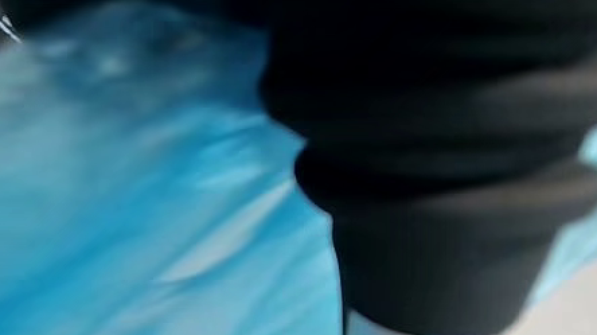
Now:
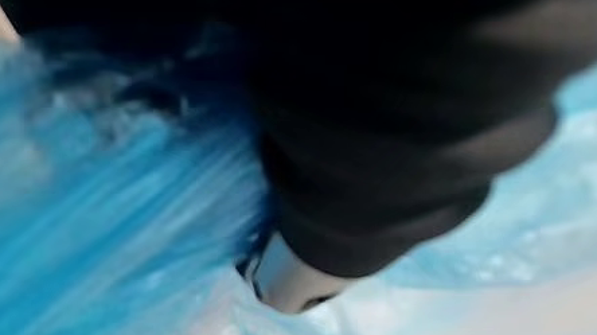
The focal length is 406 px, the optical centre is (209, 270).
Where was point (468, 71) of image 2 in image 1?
on the gripper
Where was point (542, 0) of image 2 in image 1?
on the gripper
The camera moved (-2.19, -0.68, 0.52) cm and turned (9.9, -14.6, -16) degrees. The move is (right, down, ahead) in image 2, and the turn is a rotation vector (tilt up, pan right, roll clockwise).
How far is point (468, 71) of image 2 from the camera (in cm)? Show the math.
Match in image 1: it moves with the camera, so can't triangulate
Depth by eye ~ 4.4 cm
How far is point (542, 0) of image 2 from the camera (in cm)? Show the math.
Match in image 1: it moves with the camera, so can't triangulate
Depth by eye ~ 3.9 cm
